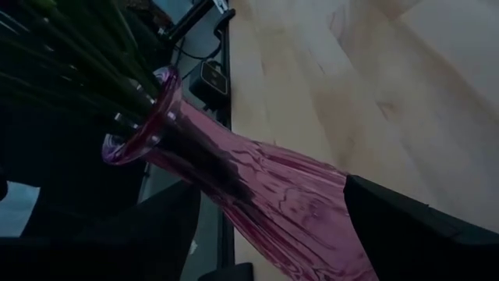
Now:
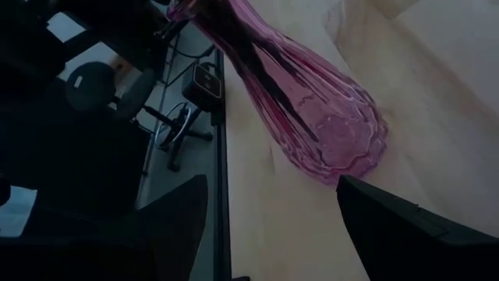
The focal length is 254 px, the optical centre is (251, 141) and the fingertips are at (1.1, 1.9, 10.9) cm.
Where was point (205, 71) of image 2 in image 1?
[212, 68]
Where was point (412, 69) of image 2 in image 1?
[415, 65]
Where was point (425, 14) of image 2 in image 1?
[426, 14]
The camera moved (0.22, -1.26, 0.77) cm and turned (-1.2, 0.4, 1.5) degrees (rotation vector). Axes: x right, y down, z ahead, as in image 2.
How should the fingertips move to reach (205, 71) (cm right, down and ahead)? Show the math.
In image 1: (212, 68)
Lens distortion: small
Corrected for the turn = (212, 68) rotated by (1.2, -0.4, -1.5) degrees = (208, 63)
Shift in y = 63 - 71 = -8 px, too small to triangulate
Depth ≈ 33.7 cm
Right of the camera = (x - centre x) × depth / focal length = (205 - 251) × 33.7 / 254 = -6.1 cm
Down from the camera = (y - centre y) × depth / focal length = (71 - 141) × 33.7 / 254 = -9.3 cm
From the fingertips = (right, down, depth) - fingertips = (-6.1, -9.3, 33.7) - (1.1, 1.9, 10.9) = (-7.2, -11.2, 22.8) cm
Would the fingertips close on that exact spot? no
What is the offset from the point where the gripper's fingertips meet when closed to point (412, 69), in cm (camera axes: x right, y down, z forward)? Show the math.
In image 1: (415, 65)
Lens distortion: small, but there's too little parallax to triangulate reliably
Depth ≈ 18.5 cm
Right of the camera ≈ 11.9 cm
Down from the camera ≈ -5.3 cm
From the fingertips = (right, down, depth) - fingertips = (11.9, -5.3, 18.5) - (1.1, 1.9, 10.9) = (10.8, -7.2, 7.6) cm
Would the fingertips close on that exact spot? no
